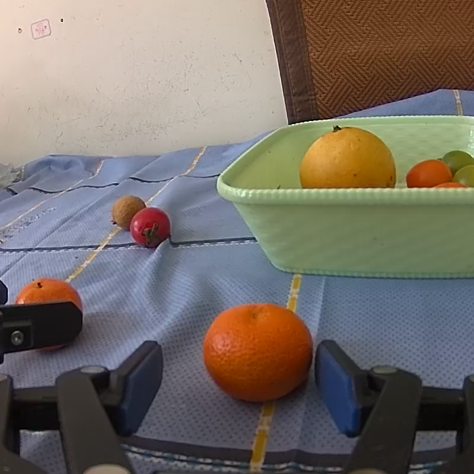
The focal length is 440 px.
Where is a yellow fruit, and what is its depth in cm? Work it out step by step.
Location: (347, 158)
Edge pixels: (303, 156), (392, 156)
Apparent size = 392 − 303 = 89 px
Actual size ≈ 5.7 cm
Depth = focal length × actual size ÷ apparent size = 440 × 5.7 ÷ 89 = 28.2 cm
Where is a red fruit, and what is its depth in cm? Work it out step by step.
Location: (149, 225)
Edge pixels: (150, 207), (150, 247)
Apparent size = 247 − 207 = 40 px
Actual size ≈ 2.8 cm
Depth = focal length × actual size ÷ apparent size = 440 × 2.8 ÷ 40 = 30.8 cm
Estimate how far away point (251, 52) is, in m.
0.484
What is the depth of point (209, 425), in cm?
15.6
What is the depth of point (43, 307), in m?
0.170
